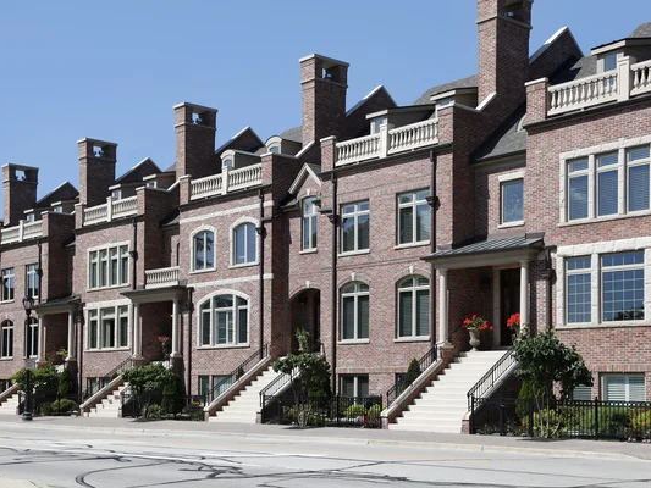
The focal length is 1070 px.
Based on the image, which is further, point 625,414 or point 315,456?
point 625,414

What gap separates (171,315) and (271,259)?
29.9 feet

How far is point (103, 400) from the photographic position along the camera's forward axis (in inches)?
1835

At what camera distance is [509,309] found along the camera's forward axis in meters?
34.5

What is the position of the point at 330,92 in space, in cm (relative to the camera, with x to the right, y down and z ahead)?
(20, -638, 4475)

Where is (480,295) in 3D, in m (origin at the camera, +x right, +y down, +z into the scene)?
(5.10, 1.71, 35.10)

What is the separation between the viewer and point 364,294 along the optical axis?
37.9 meters

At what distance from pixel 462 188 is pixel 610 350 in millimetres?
8060

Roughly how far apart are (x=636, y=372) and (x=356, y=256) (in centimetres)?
1223

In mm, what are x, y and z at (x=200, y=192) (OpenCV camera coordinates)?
(-5373, -2239, 46022)

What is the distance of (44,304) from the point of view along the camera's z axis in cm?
5382

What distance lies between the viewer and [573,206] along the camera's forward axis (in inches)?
1225

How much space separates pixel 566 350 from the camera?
88.7ft

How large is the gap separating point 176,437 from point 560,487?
1836cm

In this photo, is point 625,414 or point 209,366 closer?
point 625,414

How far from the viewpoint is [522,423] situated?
93.2 ft

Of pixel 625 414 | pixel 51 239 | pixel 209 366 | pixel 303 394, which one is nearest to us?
pixel 625 414

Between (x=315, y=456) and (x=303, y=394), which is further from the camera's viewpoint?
(x=303, y=394)

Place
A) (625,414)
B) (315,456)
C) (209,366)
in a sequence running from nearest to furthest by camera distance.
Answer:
(315,456) < (625,414) < (209,366)

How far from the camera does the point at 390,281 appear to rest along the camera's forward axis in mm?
36816

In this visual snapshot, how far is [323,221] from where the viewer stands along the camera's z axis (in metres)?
39.8

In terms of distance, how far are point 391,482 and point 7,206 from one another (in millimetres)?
52143

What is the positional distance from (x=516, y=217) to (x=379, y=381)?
7521 millimetres
